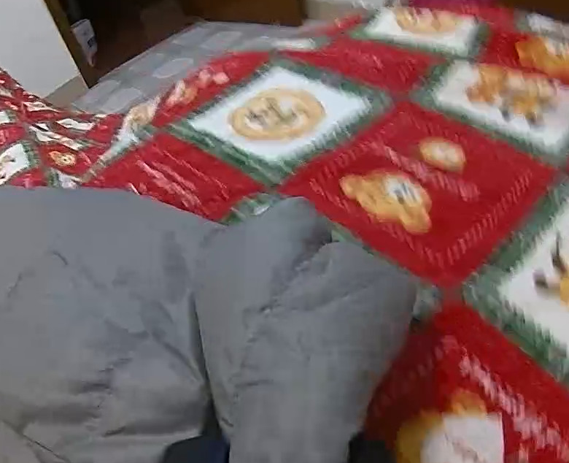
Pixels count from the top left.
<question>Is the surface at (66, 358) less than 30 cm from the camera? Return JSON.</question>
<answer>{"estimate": true}</answer>
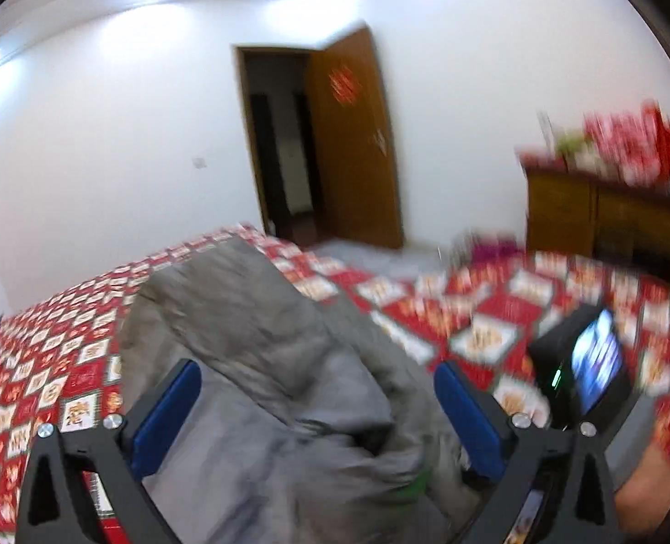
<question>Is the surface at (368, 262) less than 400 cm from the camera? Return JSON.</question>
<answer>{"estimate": true}</answer>
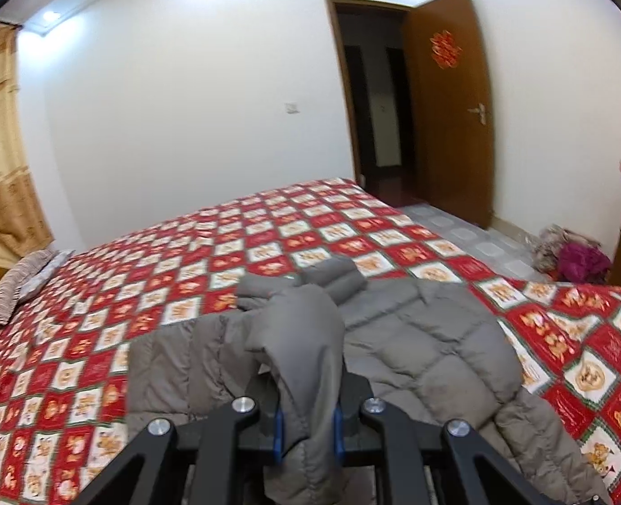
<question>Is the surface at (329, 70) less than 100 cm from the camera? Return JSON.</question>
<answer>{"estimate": false}</answer>
